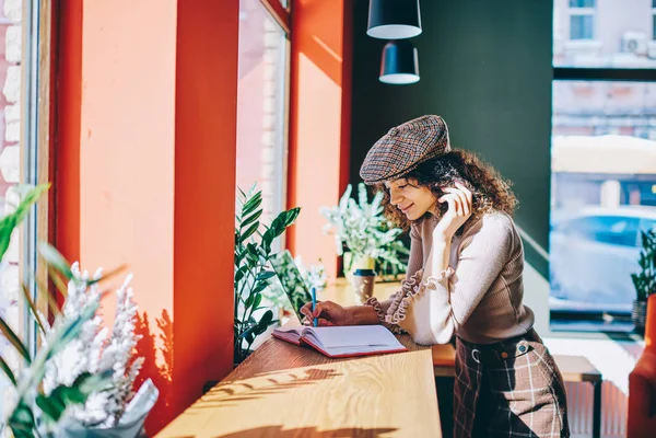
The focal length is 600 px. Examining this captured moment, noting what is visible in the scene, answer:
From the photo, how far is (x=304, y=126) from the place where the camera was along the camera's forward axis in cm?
393

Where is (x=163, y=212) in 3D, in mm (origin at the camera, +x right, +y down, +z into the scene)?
(-377, -14, 1366)

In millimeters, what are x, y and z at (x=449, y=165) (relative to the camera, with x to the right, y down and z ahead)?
(375, -163, 1835)

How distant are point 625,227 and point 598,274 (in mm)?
396

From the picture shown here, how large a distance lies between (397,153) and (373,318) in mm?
598

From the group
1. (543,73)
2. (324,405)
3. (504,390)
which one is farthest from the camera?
(543,73)

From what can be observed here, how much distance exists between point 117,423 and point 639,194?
4380 mm

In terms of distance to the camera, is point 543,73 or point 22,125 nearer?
point 22,125

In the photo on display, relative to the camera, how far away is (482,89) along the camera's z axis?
4348mm

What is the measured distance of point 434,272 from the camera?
1741 millimetres

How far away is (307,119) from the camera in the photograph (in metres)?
3.93

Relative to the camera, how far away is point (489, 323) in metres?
1.79

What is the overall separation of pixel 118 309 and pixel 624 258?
4.23 meters

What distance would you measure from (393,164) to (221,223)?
53 cm

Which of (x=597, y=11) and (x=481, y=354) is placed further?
(x=597, y=11)

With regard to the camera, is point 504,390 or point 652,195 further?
point 652,195

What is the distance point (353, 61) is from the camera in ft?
14.6

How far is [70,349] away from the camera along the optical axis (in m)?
0.89

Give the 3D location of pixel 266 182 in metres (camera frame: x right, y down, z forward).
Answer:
(-0.37, -0.22, 3.57)

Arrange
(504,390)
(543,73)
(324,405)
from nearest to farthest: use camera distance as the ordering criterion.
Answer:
(324,405) < (504,390) < (543,73)

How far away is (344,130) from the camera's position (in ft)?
13.6

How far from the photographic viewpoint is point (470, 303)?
5.45ft

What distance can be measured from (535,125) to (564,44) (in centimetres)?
68
